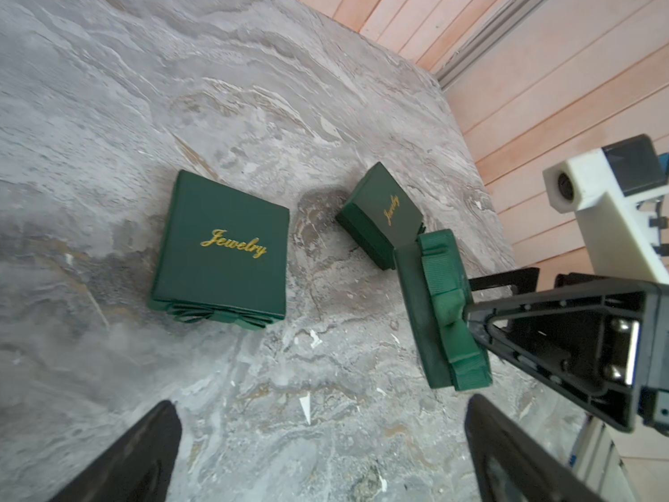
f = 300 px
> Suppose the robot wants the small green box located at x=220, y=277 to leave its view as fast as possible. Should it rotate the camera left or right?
right
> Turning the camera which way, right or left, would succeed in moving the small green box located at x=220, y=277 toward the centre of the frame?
left
